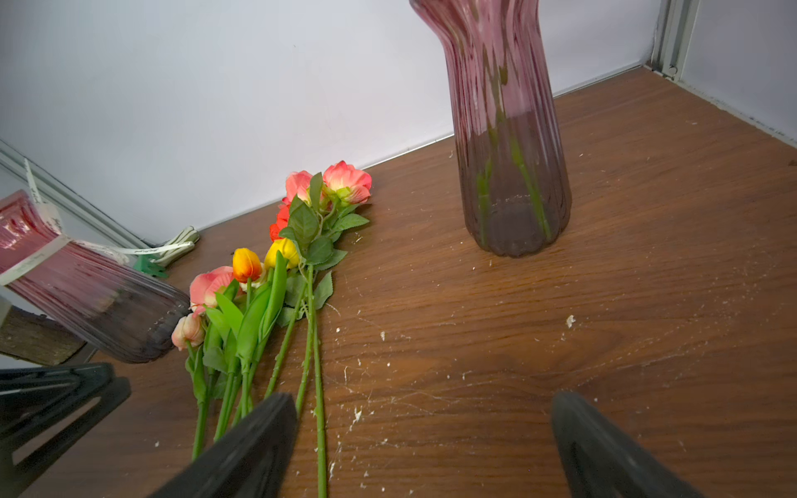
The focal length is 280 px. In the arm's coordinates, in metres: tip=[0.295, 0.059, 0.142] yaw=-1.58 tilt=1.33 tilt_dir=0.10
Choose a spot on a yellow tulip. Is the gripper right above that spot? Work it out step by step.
Yellow tulip: at (247, 268)
Spot straight below the gripper: (489, 489)
Offset right in the image ≈ -0.258 m
Offset up in the image ≈ 0.220 m
Image right, in the arm's axes = (cos(yaw), sin(yaw)) = (cos(-1.58), sin(-1.58)) = (-0.009, -1.000)
Image up, in the arm's axes = (-sin(yaw), cos(yaw)) = (1.000, -0.009)
Move = offset right · image right + offset up · image up = -0.258 · (-0.009, -1.000) + 0.220 · (1.000, -0.009) = (0.222, 0.256) m
New position = tip + move = (0.295, 0.059) + (0.222, 0.256) = (0.517, 0.315) m
Distance to move = √(0.222² + 0.256²) = 0.339 m
Lined up (within 0.02 m)? 0.339 ≥ 0.02, so no
